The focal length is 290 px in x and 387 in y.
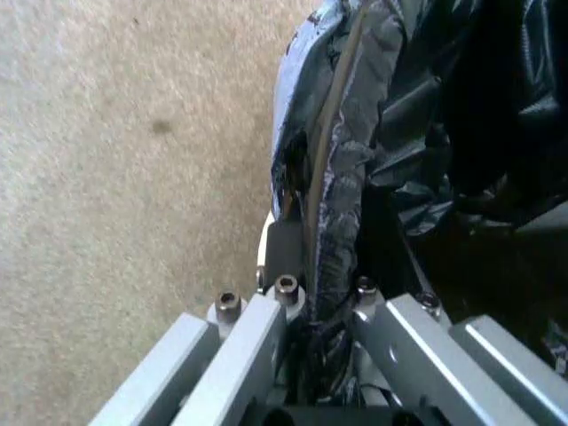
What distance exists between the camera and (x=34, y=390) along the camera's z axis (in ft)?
0.84

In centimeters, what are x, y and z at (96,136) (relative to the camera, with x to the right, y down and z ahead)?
(-18.8, -6.0, 29.1)

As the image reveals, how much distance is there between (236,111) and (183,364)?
0.30 m

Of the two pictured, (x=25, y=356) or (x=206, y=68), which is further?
(x=206, y=68)

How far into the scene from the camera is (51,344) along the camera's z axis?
0.26 meters

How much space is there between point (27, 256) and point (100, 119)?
11.7 cm

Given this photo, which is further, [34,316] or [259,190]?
[259,190]

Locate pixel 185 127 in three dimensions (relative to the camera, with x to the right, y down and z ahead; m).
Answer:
(-0.108, -0.075, 0.324)

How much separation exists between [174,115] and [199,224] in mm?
96

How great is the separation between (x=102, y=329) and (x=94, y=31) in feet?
0.75

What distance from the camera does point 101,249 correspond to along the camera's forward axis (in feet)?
0.93

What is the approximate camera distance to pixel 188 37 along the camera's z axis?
0.34 m

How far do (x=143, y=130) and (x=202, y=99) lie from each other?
70 millimetres

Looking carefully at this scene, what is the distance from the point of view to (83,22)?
295 millimetres

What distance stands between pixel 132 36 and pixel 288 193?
0.915ft

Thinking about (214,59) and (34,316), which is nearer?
(34,316)

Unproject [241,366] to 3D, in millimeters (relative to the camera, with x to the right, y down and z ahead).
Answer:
(-9, 27, 68)

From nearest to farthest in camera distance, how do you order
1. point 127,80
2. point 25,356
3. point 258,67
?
point 25,356
point 127,80
point 258,67

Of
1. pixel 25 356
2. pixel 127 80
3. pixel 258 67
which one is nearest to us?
pixel 25 356

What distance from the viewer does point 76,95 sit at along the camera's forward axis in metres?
0.29

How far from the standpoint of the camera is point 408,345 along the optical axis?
7.7cm

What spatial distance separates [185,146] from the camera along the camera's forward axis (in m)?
0.32

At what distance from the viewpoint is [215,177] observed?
33.2cm
